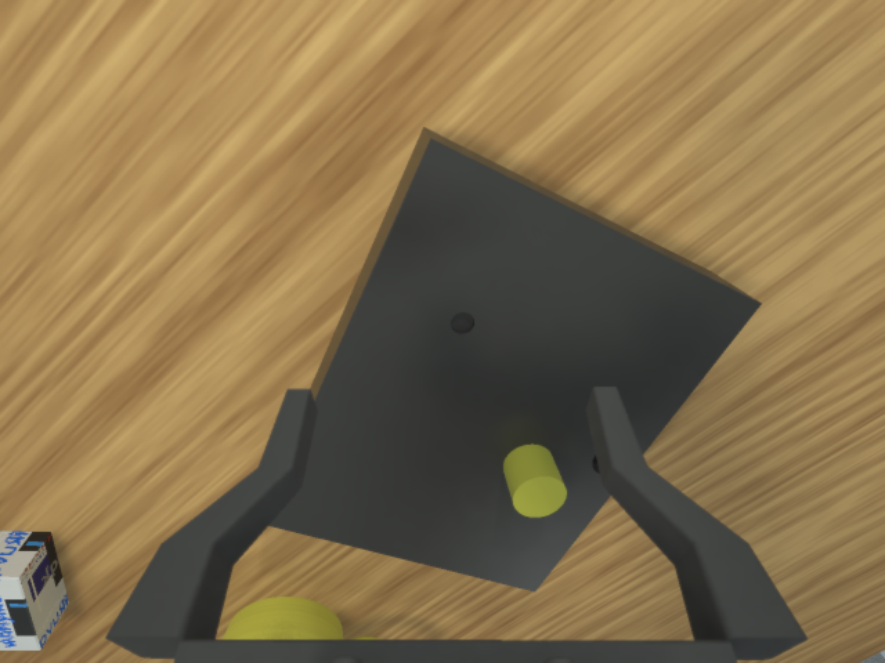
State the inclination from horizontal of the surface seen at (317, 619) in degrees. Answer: 81
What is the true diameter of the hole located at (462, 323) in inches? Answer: 0.4
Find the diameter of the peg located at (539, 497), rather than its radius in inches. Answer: 1.1
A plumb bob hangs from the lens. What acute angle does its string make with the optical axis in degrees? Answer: 28
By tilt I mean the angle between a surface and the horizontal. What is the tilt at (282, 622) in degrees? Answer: 83
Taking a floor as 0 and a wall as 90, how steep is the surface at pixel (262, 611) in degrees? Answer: 80
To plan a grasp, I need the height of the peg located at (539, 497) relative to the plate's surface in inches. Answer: 0.9
